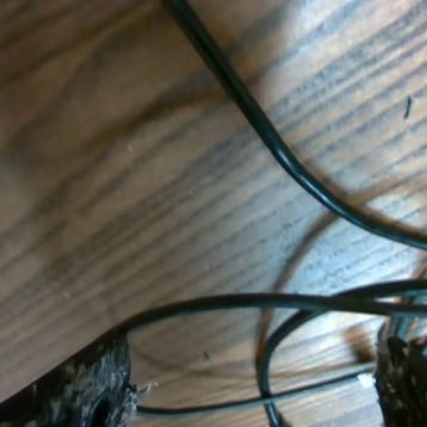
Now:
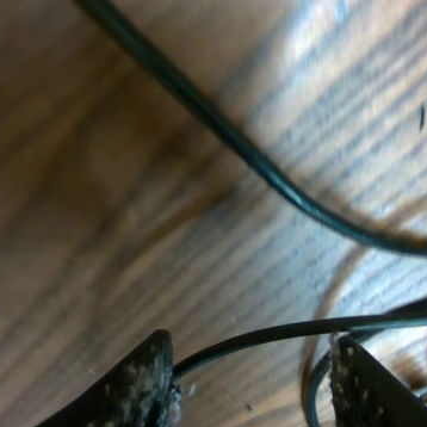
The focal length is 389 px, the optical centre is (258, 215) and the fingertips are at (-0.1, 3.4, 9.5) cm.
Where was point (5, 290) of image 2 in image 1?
out of view
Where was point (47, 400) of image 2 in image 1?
[19, 314]
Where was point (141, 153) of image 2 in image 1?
[150, 91]
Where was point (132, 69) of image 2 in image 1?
[156, 11]
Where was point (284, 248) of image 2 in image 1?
[264, 207]
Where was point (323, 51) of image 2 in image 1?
[330, 29]
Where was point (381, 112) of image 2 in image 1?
[372, 96]
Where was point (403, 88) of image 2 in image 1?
[395, 78]
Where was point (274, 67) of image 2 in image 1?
[283, 35]
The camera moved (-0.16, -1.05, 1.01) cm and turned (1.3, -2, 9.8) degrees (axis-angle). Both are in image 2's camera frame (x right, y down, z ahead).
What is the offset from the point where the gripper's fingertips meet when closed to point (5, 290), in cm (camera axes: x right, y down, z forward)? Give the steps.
Match in image 1: out of view, so can't triangulate
Depth by eye ≈ 11.3 cm
Right of the camera = (x - centre x) × depth / focal length = (5 - 258) × 11.3 / 389 = -7.3 cm
Down from the camera = (y - centre y) × depth / focal length = (290 - 215) × 11.3 / 389 = 2.2 cm
From the fingertips = (right, down, depth) - fingertips = (-7.3, 2.2, 11.3) - (-0.1, 3.4, 9.5) = (-7.2, -1.2, 1.8) cm
If I closed now, would that point be between the fingertips? no
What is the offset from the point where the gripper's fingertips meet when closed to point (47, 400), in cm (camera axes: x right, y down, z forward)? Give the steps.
Match in image 1: (19, 314)
Lens distortion: small
Corrected for the turn = (19, 314) rotated by (-1.3, 2, -9.8) degrees = (56, 359)
Shift in y = 359 - 400 = -41 px
Pixels from centre = 359 - 215 = 144 px
Depth = (focal length × move down - pixels from centre × move ahead) / shift = (389 × (-1.05) - 144 × 1.01) / (-41) = (-408.45 - 145.44) / (-41) = -553.89 / (-41) = 13.5 cm
Right of the camera = (x - centre x) × depth / focal length = (47 - 258) × 13.5 / 389 = -7.3 cm
Down from the camera = (y - centre y) × depth / focal length = (400 - 215) × 13.5 / 389 = 6.4 cm
From the fingertips = (right, down, depth) - fingertips = (-7.3, 6.4, 13.5) - (-0.1, 3.4, 9.5) = (-7.2, 3.0, 4.0) cm
If I closed now, would that point be between the fingertips? no
